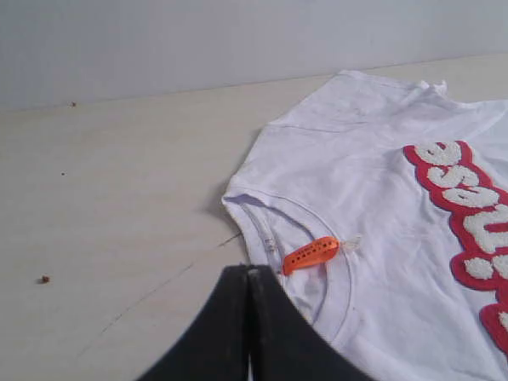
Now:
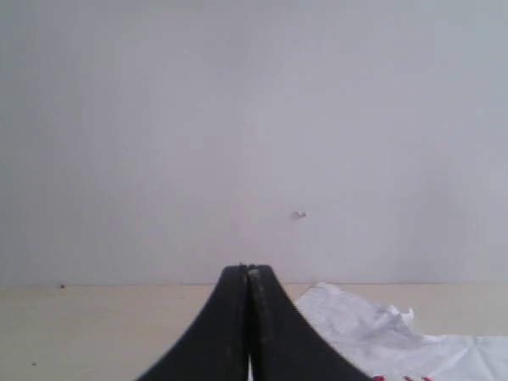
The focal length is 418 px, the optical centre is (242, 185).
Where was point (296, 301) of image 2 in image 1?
[318, 91]
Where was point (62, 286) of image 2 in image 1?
[73, 104]
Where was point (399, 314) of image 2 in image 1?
[431, 86]
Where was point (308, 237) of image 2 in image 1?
[328, 16]
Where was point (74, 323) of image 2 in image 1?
[91, 136]
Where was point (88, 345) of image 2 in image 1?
[110, 153]
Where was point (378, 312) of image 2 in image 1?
[407, 90]
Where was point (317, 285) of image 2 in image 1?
[340, 73]
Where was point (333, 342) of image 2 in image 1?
[359, 123]
